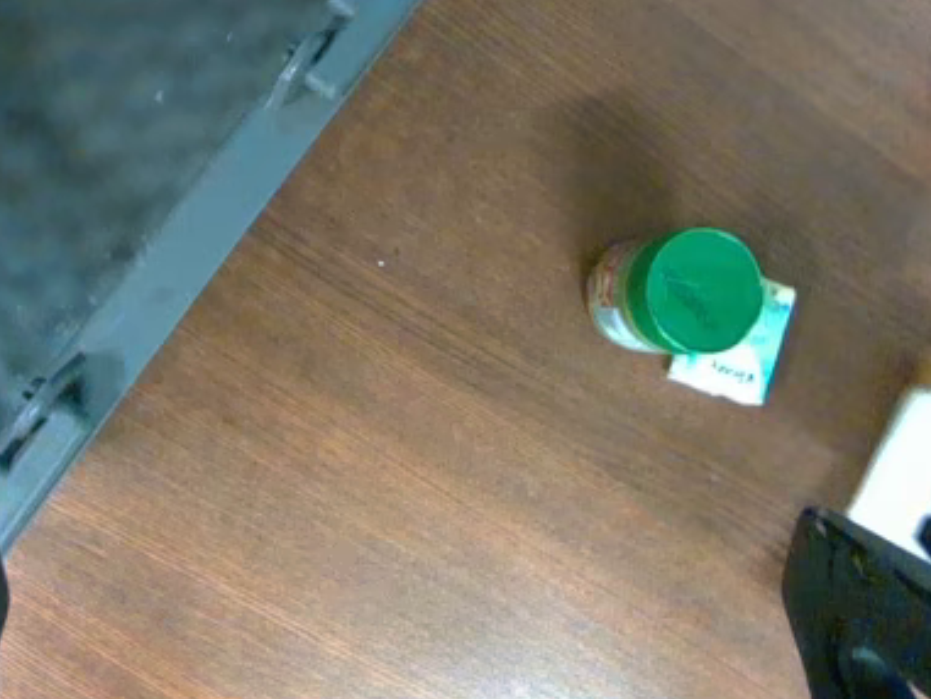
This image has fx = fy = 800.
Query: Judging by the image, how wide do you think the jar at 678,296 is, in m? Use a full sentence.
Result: The jar at 678,296 measures 0.060m across.
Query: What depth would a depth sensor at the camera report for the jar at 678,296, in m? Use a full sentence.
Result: The z-distance from the camera to the jar at 678,296 is 0.406m.
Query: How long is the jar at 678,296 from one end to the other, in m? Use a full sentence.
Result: At its longest, the jar at 678,296 measures roughly 0.095m.
